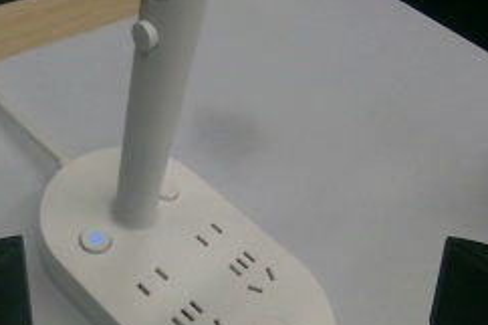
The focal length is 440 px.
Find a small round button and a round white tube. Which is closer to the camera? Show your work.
Small round button: pixel (95, 239), depth: about 22.1 cm
Round white tube: pixel (166, 27), depth: about 14.3 cm
Compare the depths: 14.3 < 22.1
Closer to the camera: round white tube
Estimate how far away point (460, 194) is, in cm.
35.6
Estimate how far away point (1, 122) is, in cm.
29.6
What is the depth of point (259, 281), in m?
0.23
